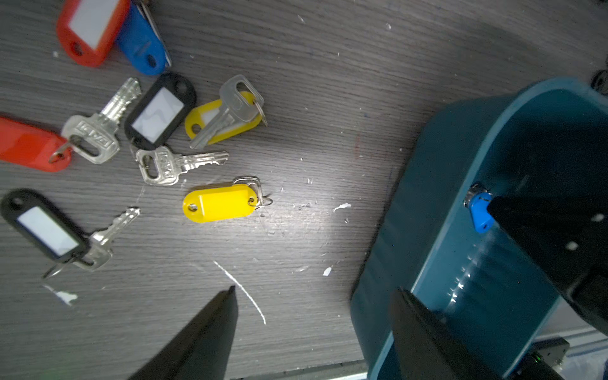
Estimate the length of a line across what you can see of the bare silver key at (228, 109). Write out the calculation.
Physical span ~ 5.1 cm
Edge pixels: (190, 142), (254, 88)
Span in the image = sqrt((254 - 190)**2 + (142 - 88)**2) = 84 px
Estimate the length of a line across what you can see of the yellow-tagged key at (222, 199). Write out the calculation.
Physical span ~ 2.1 cm
Edge pixels: (219, 188), (227, 218)
Span in the image = sqrt((227 - 219)**2 + (218 - 188)**2) = 31 px
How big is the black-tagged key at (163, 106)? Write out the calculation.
Physical span ~ 4.8 cm
Edge pixels: (132, 144), (187, 79)
Span in the image = sqrt((187 - 132)**2 + (144 - 79)**2) = 85 px
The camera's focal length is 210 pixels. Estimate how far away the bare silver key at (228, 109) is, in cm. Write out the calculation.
Distance from the camera = focal length * physical span / span in the image = 210 * 5.1 / 84 = 12.8 cm
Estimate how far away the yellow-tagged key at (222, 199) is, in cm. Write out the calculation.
Distance from the camera = focal length * physical span / span in the image = 210 * 2.1 / 31 = 14.2 cm
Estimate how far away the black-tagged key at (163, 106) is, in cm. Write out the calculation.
Distance from the camera = focal length * physical span / span in the image = 210 * 4.8 / 85 = 11.9 cm
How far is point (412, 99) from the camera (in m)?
0.166
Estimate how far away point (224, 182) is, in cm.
15.0
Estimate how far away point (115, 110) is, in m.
0.121
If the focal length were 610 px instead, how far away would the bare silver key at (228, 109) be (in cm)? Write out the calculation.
Distance from the camera = focal length * physical span / span in the image = 610 * 5.1 / 84 = 37.0 cm
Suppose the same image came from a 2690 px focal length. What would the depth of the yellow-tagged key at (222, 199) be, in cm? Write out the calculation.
Distance from the camera = focal length * physical span / span in the image = 2690 * 2.1 / 31 = 182.2 cm
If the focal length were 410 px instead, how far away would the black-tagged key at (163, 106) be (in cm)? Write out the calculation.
Distance from the camera = focal length * physical span / span in the image = 410 * 4.8 / 85 = 23.2 cm
